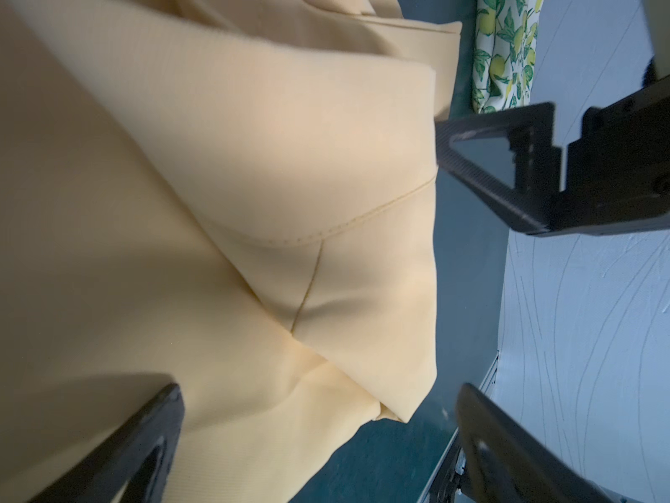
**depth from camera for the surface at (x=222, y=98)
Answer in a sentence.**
In this image, the depth of the surface at (x=222, y=98) is roughly 6.9 cm.

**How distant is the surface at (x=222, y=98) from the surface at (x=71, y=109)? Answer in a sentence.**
The vector from the surface at (x=71, y=109) to the surface at (x=222, y=98) has a length of 3.7 cm.

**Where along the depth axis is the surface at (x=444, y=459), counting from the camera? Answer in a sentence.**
The camera is separated from the surface at (x=444, y=459) by 39.7 cm.

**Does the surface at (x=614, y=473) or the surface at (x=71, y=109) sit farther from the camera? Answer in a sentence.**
In this photo, of the surface at (x=614, y=473) and the surface at (x=71, y=109), the more distant one is the surface at (x=614, y=473).

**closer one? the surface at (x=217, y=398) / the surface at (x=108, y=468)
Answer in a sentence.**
Depth-wise, of the surface at (x=217, y=398) and the surface at (x=108, y=468), the nearer is the surface at (x=108, y=468).

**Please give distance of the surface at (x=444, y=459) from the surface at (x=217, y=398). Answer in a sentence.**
The surface at (x=444, y=459) and the surface at (x=217, y=398) sit about 40.6 cm from each other.

